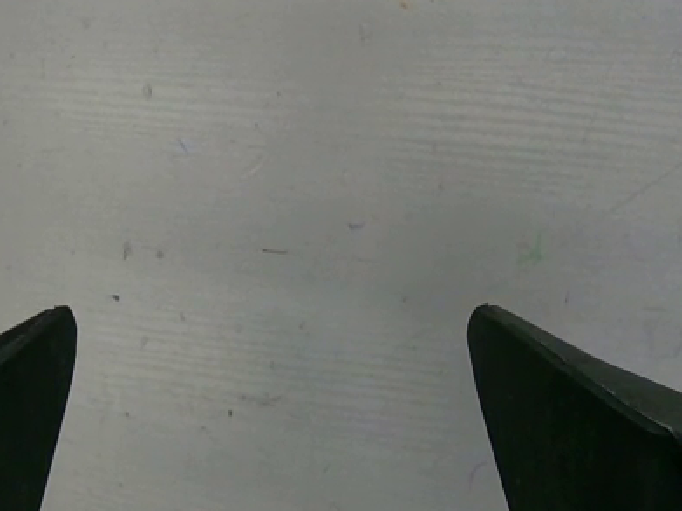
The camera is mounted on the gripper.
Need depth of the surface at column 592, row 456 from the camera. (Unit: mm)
Approx. 99 millimetres.
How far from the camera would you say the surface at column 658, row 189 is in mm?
Approx. 233 millimetres.
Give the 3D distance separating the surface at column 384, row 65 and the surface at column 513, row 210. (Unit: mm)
Approx. 69 millimetres.
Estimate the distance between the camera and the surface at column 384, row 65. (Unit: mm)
Approx. 246 millimetres.
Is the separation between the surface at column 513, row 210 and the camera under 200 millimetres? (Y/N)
N.
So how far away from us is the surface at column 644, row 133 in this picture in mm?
Approx. 232 millimetres.
